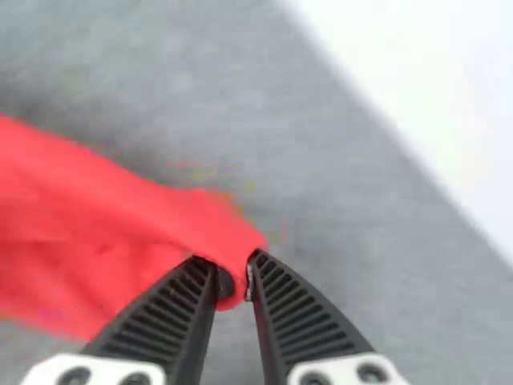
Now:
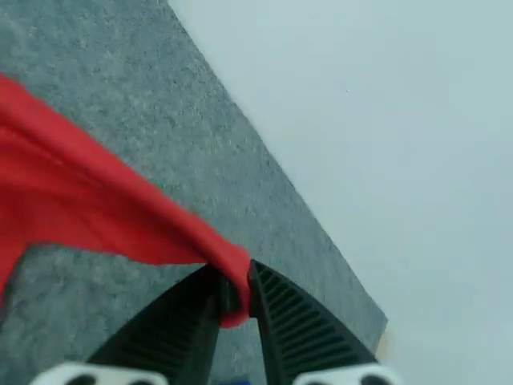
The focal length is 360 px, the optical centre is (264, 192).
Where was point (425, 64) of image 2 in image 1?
out of view
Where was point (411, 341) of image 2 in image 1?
out of view
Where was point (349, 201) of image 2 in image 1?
out of view
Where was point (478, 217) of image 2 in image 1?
out of view
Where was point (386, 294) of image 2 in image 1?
out of view
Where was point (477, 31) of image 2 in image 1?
out of view
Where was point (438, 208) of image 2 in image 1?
out of view
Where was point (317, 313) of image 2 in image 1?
on the gripper
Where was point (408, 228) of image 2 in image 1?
out of view
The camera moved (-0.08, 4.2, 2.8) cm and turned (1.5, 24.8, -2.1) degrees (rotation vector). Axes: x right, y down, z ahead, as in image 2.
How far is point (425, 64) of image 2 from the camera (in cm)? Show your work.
In image 1: out of view, so can't triangulate
Depth by eye: about 35.1 cm
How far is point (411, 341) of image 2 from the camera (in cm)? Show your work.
In image 1: out of view, so can't triangulate
Depth by eye: about 62.7 cm
